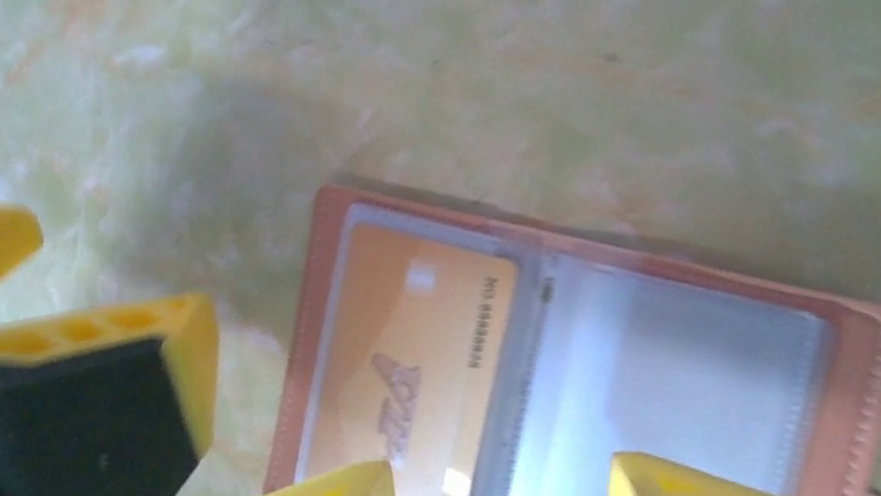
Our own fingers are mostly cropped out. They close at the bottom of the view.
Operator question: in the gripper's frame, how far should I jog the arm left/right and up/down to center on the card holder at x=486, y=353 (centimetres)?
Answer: Shift 0.2 cm left and 2.8 cm down.
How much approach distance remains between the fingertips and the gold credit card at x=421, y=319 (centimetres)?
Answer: 8.7 cm in the pointing direction.
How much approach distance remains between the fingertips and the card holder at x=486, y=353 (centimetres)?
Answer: 7.5 cm in the pointing direction.
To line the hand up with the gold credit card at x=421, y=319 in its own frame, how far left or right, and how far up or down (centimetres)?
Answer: You'd move 2.1 cm left and 2.5 cm down.
